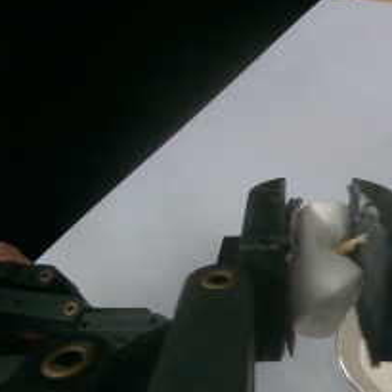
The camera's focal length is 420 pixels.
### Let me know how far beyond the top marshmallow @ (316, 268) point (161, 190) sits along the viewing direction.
around 14.2 inches

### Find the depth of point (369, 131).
around 12.7 inches

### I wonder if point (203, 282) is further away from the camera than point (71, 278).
no

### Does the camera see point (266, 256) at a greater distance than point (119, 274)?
no

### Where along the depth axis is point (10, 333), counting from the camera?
around 7.4 inches

